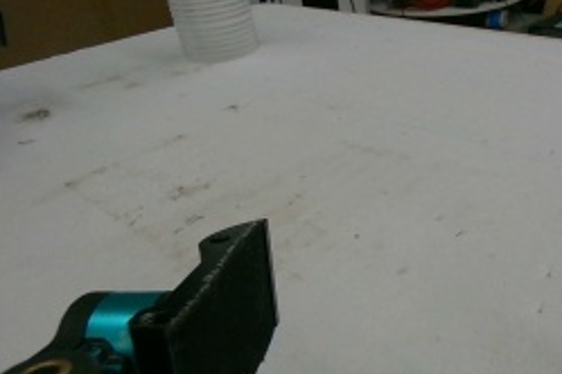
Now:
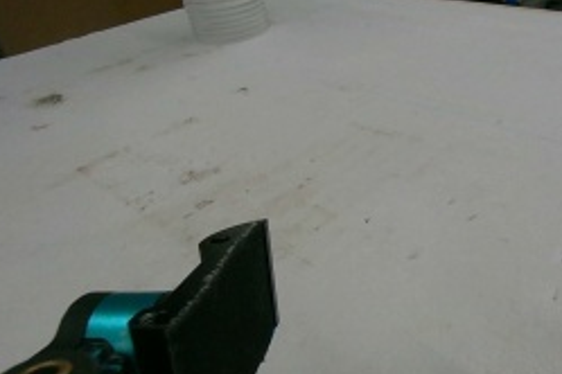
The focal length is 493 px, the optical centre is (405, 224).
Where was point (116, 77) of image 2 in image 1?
[104, 94]
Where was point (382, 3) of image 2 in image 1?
[370, 25]
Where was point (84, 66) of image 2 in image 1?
[72, 82]
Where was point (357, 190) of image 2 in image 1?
[347, 206]
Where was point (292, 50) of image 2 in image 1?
[281, 70]
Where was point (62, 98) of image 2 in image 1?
[49, 113]
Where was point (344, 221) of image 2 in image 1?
[334, 237]
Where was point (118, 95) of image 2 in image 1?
[107, 111]
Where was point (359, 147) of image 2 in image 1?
[349, 165]
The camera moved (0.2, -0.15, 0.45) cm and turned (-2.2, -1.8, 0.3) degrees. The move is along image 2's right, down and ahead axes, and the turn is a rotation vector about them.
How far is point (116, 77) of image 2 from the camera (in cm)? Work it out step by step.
Same point in image 1: (104, 94)
Lens distortion: small
Without the rotation = (104, 94) rotated by (2.2, 1.8, -0.3) degrees = (121, 78)
Parallax in x = 121 - 116 = 5 px, too small to triangulate
Depth by eye: about 39.5 cm
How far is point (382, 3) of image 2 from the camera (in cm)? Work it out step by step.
Same point in image 1: (370, 25)
Lens distortion: small
Without the rotation = (370, 25) rotated by (2.2, 1.8, -0.3) degrees = (384, 3)
Parallax in x = 384 - 382 = 2 px, too small to triangulate
Depth by eye: about 49.7 cm
